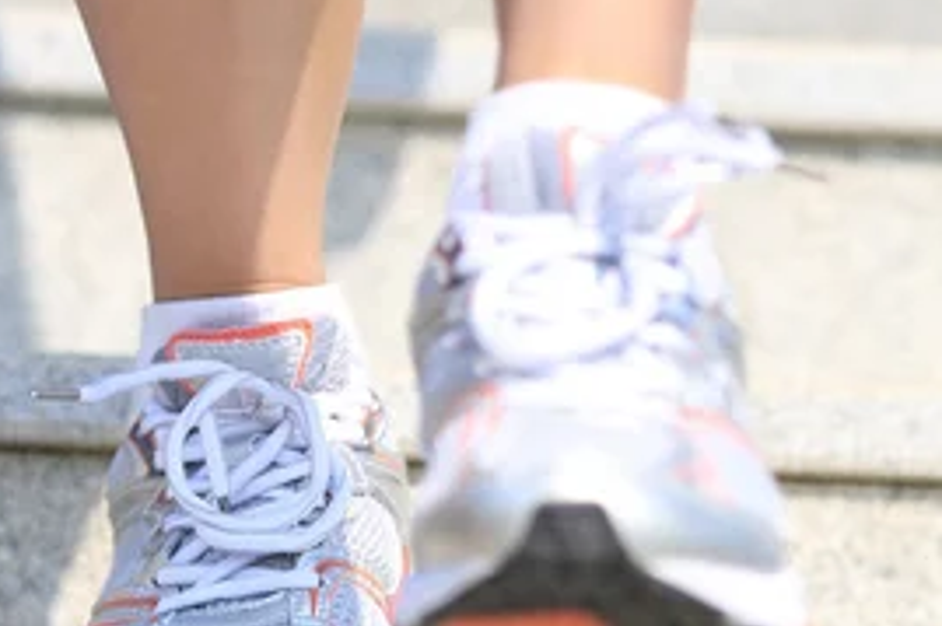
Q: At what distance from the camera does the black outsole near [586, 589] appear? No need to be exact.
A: 1.2 m.
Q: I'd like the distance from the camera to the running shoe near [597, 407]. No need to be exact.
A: 1.2 m.
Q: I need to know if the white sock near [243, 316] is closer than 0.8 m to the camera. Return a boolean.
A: False
